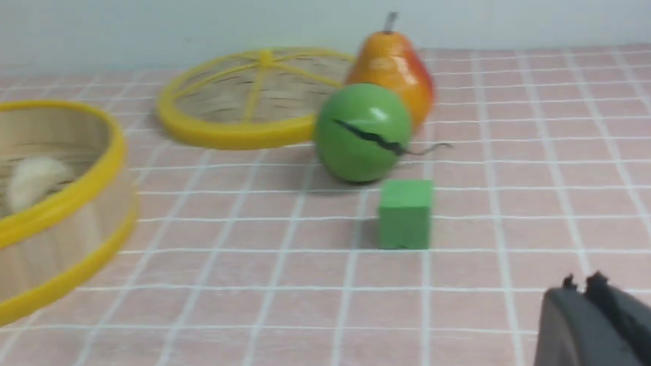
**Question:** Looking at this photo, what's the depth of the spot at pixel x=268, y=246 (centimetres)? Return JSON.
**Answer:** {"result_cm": 47.0}

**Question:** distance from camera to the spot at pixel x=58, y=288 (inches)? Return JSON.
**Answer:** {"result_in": 17.1}

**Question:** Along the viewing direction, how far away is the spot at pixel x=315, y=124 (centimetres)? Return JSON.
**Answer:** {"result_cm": 52.2}

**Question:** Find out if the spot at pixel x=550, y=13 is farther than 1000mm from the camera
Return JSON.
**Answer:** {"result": false}

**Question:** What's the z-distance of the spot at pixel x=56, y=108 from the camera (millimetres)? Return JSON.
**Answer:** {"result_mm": 561}

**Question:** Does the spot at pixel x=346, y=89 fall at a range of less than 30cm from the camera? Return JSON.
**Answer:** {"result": false}

